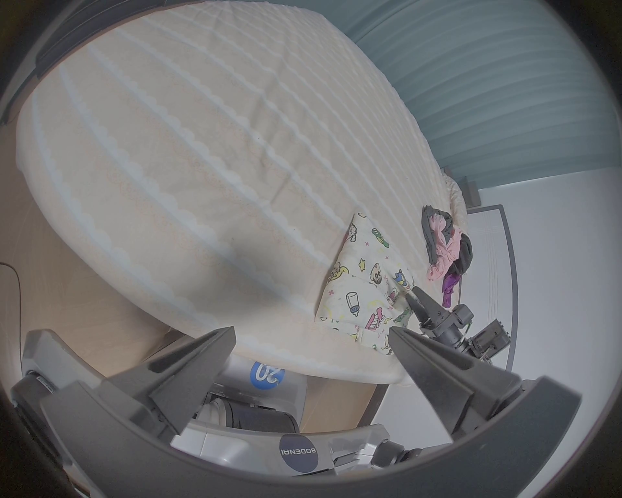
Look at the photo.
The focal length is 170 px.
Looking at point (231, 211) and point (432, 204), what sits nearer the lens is point (231, 211).
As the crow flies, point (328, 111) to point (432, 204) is 68.9 cm.
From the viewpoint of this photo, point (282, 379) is 37.1 cm away.
